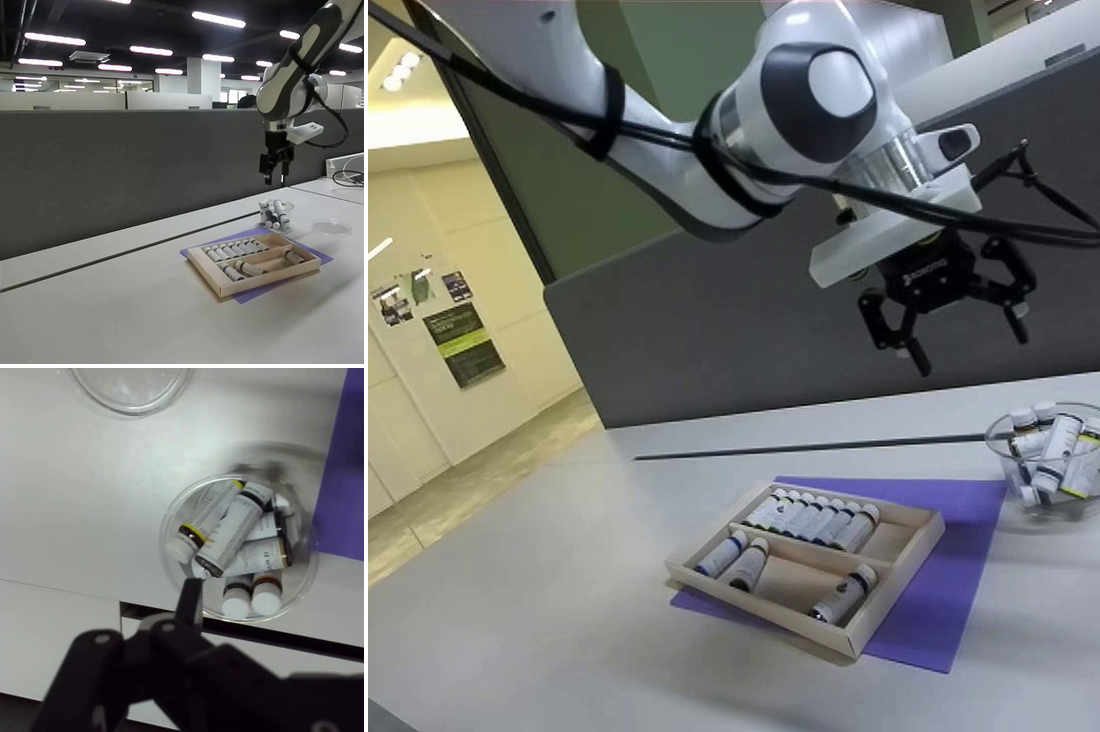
Next: the yellow-banded bottle at (209, 514) or the surface at (43, 416), which is closer to the camera? Answer in JSON.
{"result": "yellow-banded bottle at (209, 514)"}
Measure the yellow-banded bottle at (209, 514) to the surface at (302, 576), straight line. Measure in centimetres. Answer in JSON.
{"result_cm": 11.9}
Which is the more faraway one, the surface at (115, 598) or the surface at (302, 576)? Answer in JSON.
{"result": "surface at (115, 598)"}
The surface at (17, 496) — depth? Measure in centimetres. Answer in JSON.
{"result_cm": 39.6}
Depth of the surface at (144, 642) from the viewer? Measure in centimetres. Answer in JSON.
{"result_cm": 11.7}
Estimate how far from the lens the surface at (164, 490) is. Measure in centimetres. Answer in JSON.
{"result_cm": 34.6}
Where along the depth axis is the surface at (194, 711), counting from the camera? Measure in centimetres. Answer in JSON.
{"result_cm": 9.9}
